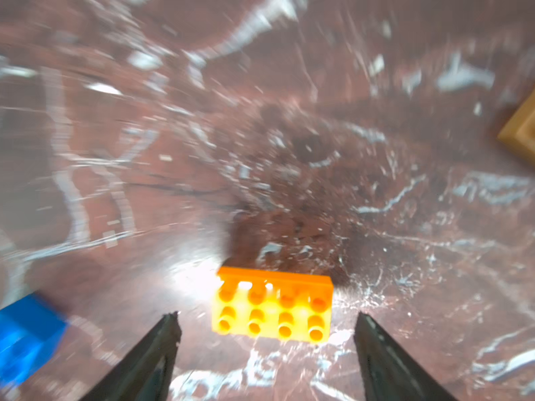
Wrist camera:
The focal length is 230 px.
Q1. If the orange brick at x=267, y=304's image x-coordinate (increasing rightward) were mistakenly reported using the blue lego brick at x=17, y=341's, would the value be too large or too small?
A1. too small

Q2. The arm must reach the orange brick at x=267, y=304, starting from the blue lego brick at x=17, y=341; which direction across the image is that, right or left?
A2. right

